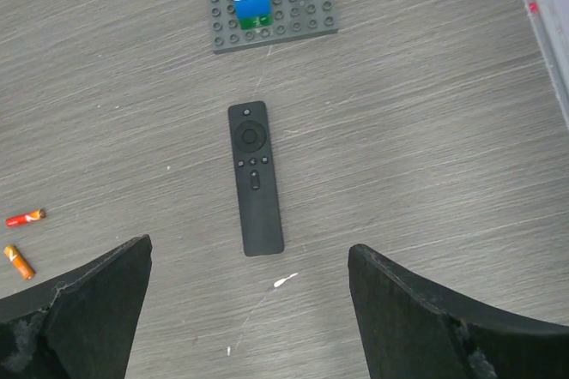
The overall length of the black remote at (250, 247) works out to 150 millimeters.
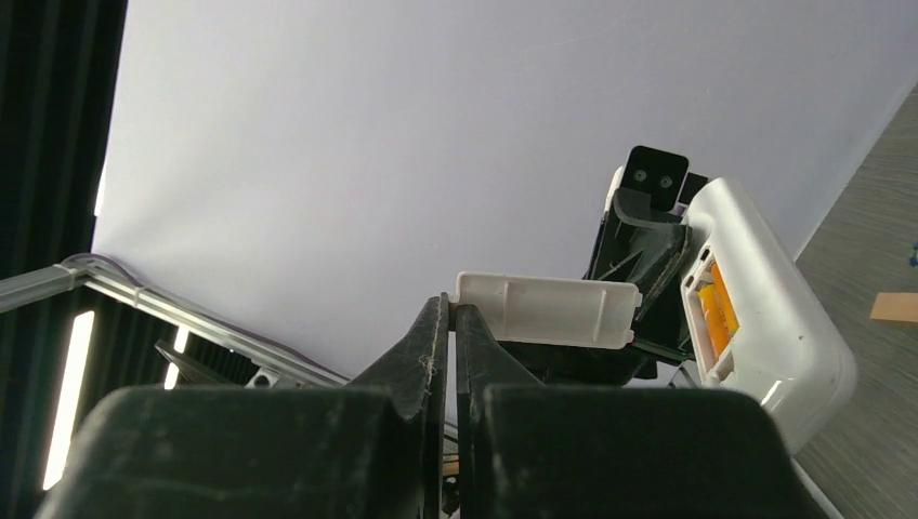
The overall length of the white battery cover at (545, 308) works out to 53 millimeters.
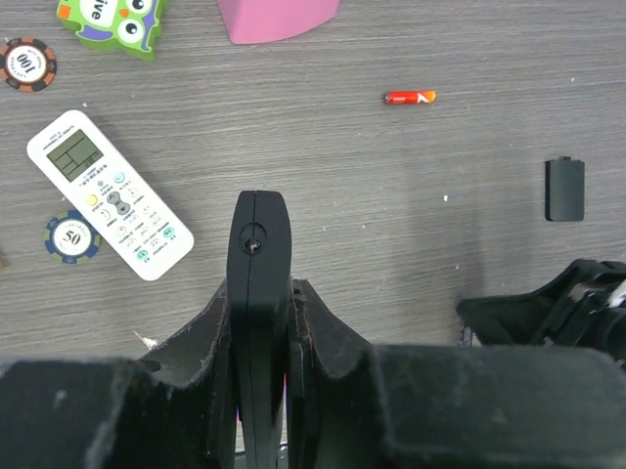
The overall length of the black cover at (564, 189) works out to 60 millimeters.
